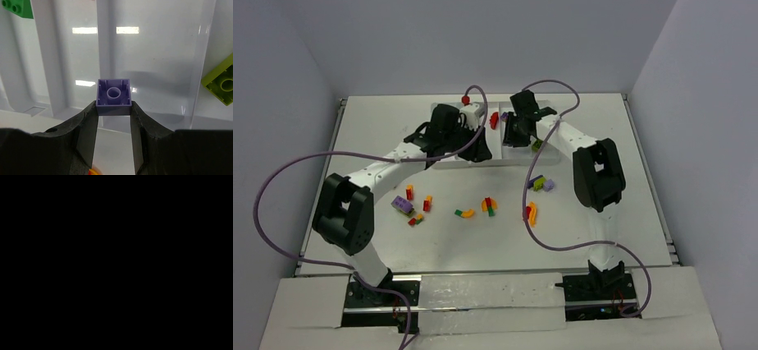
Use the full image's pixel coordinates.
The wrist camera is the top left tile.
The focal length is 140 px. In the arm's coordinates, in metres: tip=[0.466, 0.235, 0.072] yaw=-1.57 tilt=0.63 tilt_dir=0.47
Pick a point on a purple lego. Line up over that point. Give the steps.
Purple lego: at (113, 95)
Going straight down, the gripper lands at: (114, 104)
Gap right in the image ~ 0.000 m
Gap up in the image ~ 0.010 m
Image right, in the arm's axes = (cos(yaw), sin(yaw)) = (cos(-1.57), sin(-1.57)) = (0.001, -1.000)
Image up, in the arm's axes = (-sin(yaw), cos(yaw)) = (1.000, 0.001)
Move = gap right * image right + gap up * image up = 0.000 * (0.001, -1.000) + 0.010 * (1.000, 0.001) = (0.010, 0.000) m
Goal = tip + move = (0.466, 0.235) + (0.010, 0.000) = (0.476, 0.235) m
Distance to move = sqrt(0.010**2 + 0.000**2) = 0.010 m
Lined up already (within 0.02 m)? 0.010 < 0.02, so yes
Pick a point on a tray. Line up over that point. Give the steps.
Tray: at (153, 54)
Going straight down, the gripper lands at: (114, 104)
Gap right in the image ~ 0.031 m
Gap up in the image ~ 0.047 m
Image right, in the arm's axes = (cos(yaw), sin(yaw)) = (cos(-1.57), sin(-1.57)) = (0.001, -1.000)
Image up, in the arm's axes = (-sin(yaw), cos(yaw)) = (1.000, 0.001)
Move = gap right * image right + gap up * image up = 0.031 * (0.001, -1.000) + 0.047 * (1.000, 0.001) = (0.047, -0.031) m
Goal = tip + move = (0.466, 0.235) + (0.047, -0.031) = (0.513, 0.204) m
Distance to move = sqrt(0.047**2 + (-0.031)**2) = 0.056 m
Lined up already (within 0.02 m)? 0.056 >= 0.02, so no
